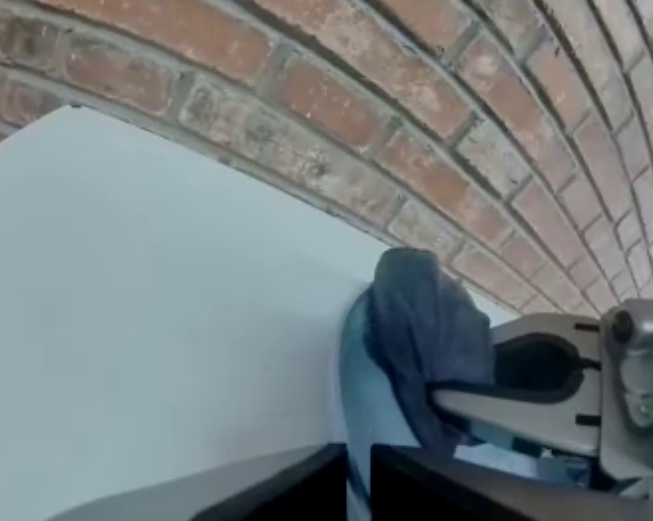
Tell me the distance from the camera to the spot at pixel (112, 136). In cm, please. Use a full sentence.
The camera is separated from the spot at pixel (112, 136) by 22.4 centimetres.

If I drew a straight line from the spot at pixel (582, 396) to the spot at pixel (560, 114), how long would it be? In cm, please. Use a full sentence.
Measured in 3D, the distance from the spot at pixel (582, 396) to the spot at pixel (560, 114) is 33.0 centimetres.

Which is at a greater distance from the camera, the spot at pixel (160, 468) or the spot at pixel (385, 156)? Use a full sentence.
Of the spot at pixel (160, 468) and the spot at pixel (385, 156), the one farther from the camera is the spot at pixel (385, 156).

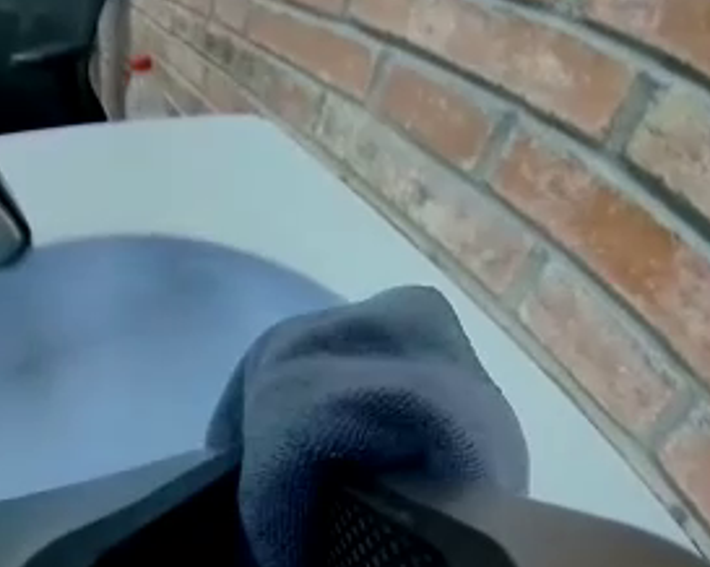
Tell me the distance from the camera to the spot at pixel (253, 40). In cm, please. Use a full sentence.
The camera is separated from the spot at pixel (253, 40) by 42.5 centimetres.

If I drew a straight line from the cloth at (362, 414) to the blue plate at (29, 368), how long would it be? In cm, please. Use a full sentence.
Measured in 3D, the distance from the cloth at (362, 414) to the blue plate at (29, 368) is 16.4 centimetres.

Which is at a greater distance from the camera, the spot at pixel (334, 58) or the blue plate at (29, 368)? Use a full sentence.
Of the spot at pixel (334, 58) and the blue plate at (29, 368), the one farther from the camera is the spot at pixel (334, 58).

